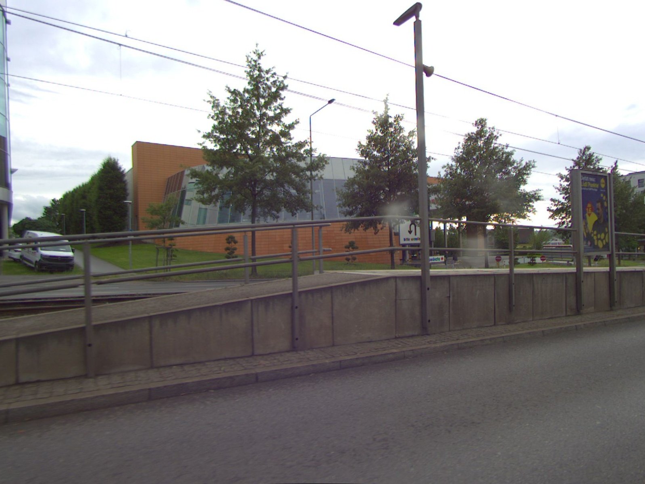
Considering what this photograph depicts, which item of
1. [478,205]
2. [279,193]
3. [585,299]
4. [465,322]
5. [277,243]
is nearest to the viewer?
[465,322]

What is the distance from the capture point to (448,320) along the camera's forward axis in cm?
683

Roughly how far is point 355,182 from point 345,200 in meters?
1.73

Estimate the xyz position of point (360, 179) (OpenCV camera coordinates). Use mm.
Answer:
(2862, -4498, 29710)

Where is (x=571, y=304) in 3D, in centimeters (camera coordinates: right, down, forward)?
(555, 133, 890)

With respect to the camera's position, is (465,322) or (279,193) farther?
(279,193)

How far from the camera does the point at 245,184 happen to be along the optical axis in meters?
24.4

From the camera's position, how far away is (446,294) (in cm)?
681

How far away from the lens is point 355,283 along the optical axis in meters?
5.81

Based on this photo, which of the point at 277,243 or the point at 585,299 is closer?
the point at 585,299

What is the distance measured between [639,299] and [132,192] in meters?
55.7

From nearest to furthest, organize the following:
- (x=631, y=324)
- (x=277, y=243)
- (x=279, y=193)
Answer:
(x=631, y=324), (x=279, y=193), (x=277, y=243)

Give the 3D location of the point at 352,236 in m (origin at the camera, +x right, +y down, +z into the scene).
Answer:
(3.23, -0.58, 43.26)

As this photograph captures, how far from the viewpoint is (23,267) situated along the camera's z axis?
2576 cm

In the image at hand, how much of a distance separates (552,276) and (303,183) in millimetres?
21862

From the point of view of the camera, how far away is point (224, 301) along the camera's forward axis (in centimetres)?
486

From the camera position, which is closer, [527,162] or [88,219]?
[527,162]

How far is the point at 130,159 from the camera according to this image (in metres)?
54.1

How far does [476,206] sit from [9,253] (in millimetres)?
37539

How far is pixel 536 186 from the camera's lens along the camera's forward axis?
36599 millimetres

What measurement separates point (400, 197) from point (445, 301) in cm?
2418

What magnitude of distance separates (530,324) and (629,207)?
58.3 m

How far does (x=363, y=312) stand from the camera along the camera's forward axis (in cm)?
589
